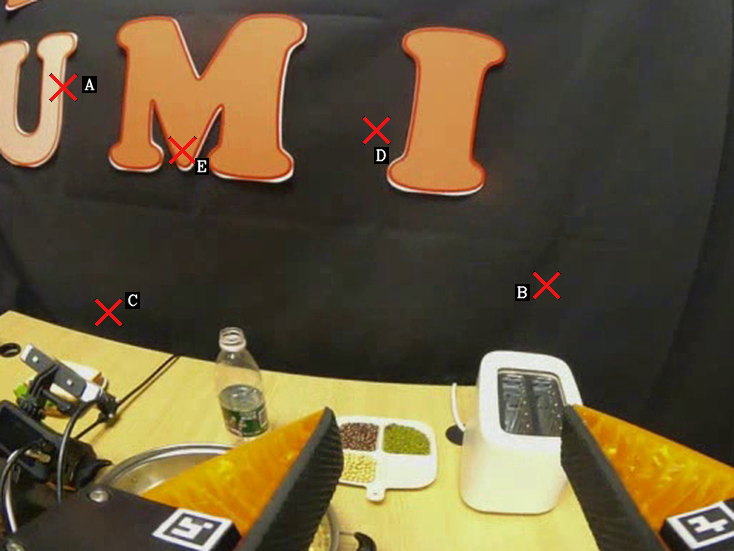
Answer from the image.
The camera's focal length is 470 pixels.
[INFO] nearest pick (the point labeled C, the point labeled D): the point labeled D
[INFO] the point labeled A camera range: 71.6cm
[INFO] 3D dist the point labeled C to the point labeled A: 54.2cm
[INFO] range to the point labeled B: 85.9cm
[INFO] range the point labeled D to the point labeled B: 46.2cm
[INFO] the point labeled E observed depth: 77.0cm
